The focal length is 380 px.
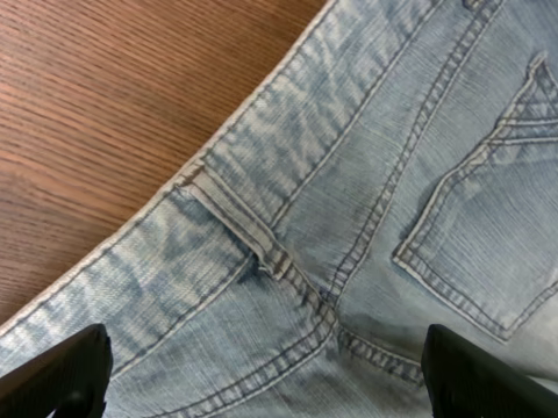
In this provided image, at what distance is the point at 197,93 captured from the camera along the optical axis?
0.155 metres

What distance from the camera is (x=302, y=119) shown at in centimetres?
16.4

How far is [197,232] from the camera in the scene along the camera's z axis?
0.520 feet

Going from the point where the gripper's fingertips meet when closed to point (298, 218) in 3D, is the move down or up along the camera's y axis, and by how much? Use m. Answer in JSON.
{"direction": "up", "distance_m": 0.029}

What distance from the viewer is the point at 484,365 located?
72 mm

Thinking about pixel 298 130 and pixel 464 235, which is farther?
pixel 464 235

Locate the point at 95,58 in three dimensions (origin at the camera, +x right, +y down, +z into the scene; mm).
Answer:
(-70, -57, 141)

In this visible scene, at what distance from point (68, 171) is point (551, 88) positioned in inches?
9.85

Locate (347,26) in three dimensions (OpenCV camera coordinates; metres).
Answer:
(0.030, -0.081, 0.166)

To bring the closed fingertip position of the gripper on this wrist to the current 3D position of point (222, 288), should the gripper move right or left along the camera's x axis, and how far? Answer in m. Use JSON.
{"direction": "left", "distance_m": 0.022}

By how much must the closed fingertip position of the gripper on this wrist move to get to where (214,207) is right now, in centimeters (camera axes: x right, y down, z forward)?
(-2.4, -3.5, 6.3)

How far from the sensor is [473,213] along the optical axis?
0.208m

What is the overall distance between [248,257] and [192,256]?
24 mm

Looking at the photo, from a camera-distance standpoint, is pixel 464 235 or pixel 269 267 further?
pixel 464 235

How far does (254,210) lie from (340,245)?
4.6 centimetres

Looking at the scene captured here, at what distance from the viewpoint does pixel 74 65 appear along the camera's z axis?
14.0cm

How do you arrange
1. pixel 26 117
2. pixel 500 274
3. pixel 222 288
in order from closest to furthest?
1. pixel 26 117
2. pixel 222 288
3. pixel 500 274

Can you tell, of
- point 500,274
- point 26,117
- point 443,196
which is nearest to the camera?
point 26,117

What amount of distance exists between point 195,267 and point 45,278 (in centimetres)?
6.0

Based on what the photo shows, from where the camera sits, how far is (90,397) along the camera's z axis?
8.4cm

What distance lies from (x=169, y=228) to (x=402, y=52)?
0.435 ft

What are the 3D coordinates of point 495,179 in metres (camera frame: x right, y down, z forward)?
(0.120, -0.016, 0.211)

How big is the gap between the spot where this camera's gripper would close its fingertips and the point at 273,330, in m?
0.086

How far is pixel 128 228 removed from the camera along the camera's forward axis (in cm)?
15.4

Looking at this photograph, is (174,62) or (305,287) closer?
(174,62)

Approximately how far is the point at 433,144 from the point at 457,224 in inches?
1.86

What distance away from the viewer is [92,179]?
0.149 metres
